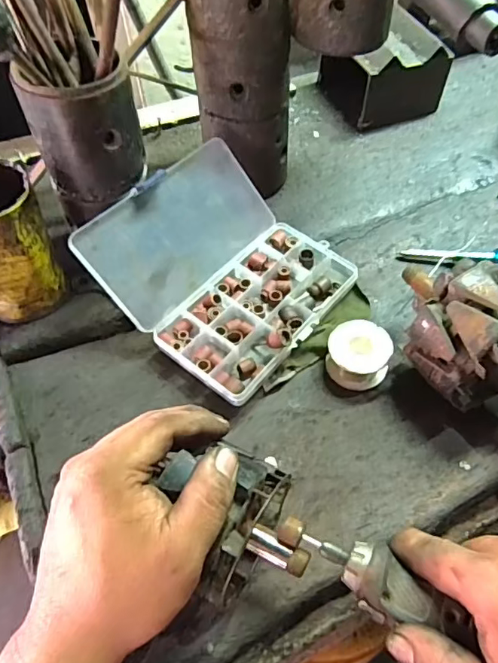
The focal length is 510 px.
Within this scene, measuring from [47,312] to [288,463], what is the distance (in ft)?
0.827

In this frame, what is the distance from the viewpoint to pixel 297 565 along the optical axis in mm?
306

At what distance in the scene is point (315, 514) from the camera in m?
0.374

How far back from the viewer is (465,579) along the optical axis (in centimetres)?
24.7

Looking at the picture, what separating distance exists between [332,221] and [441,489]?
0.294 meters

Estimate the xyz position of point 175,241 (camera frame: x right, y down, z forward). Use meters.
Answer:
(-0.064, -0.081, 0.468)

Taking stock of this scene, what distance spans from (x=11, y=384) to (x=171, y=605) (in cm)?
24.5

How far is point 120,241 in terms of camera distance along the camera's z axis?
17.32 inches

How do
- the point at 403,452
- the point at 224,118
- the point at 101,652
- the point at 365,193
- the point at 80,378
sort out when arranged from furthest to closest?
1. the point at 365,193
2. the point at 224,118
3. the point at 80,378
4. the point at 403,452
5. the point at 101,652

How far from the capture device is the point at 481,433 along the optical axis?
0.401 meters

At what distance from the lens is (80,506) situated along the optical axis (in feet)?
0.904

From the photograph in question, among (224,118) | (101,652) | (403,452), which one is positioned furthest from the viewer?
(224,118)

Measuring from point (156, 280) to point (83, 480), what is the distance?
21.7cm

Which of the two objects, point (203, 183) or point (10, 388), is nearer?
point (10, 388)

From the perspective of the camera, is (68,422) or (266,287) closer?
(68,422)

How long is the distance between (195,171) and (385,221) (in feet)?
0.681

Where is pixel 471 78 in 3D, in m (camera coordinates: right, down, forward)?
(0.318, -0.362, 0.702)

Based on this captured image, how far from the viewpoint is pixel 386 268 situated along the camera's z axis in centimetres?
50.2

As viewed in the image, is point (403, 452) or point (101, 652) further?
point (403, 452)

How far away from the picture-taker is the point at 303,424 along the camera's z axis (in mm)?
417

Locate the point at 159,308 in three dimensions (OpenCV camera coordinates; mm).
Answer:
(-76, -20, 455)

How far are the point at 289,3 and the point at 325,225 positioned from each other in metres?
0.201

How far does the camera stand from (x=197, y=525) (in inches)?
10.46
